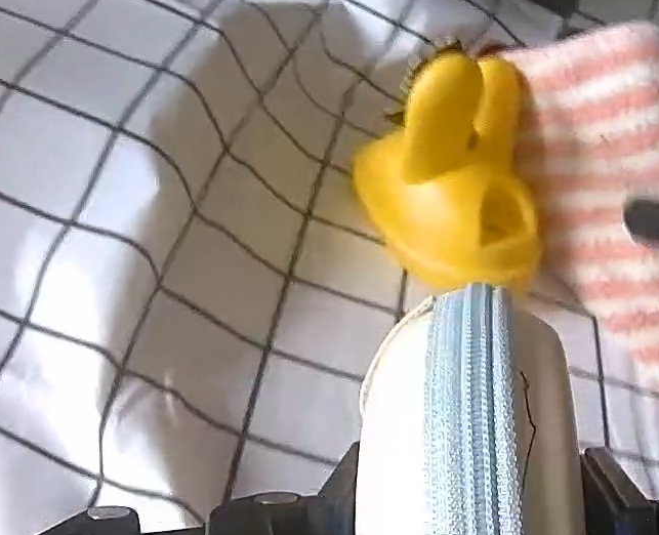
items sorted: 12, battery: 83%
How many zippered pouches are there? One
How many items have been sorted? 12 items
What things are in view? A yellow object, a zippered pouch, striped fabric, a checked cloth and black gripper parts.
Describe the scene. A cream pouch with a light blue zipper is at the black gripper, above a wrinkled white cloth with a dark grid pattern. Beyond it lies a yellow object with two upright, ear-like parts. A fuzzy pink and white striped fabric item is on the right.
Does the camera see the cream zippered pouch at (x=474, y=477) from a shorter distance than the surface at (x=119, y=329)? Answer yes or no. Yes
